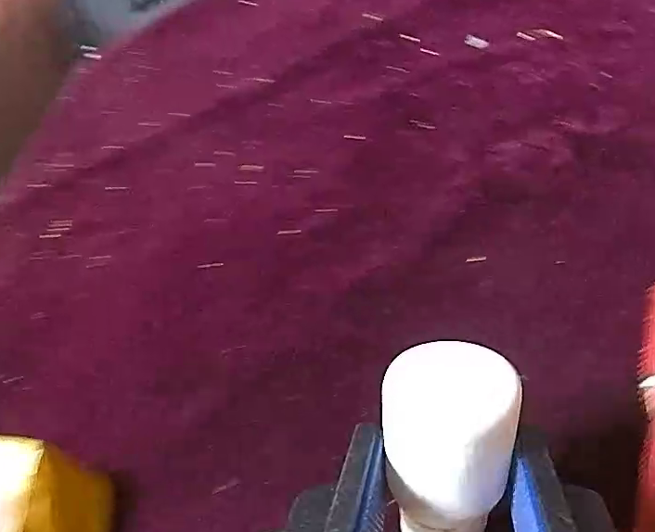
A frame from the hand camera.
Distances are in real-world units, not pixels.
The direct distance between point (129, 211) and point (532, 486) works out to 30.0 centimeters.
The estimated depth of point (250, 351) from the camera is 21.9 centimeters.
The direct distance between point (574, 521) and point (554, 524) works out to 0.6 centimeters.
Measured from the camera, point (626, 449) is 13.1 centimeters away.
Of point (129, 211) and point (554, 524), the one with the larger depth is point (129, 211).
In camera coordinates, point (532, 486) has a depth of 8.8 centimeters.
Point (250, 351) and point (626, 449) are 14.1 centimeters apart.
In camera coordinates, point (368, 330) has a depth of 19.7 centimeters.
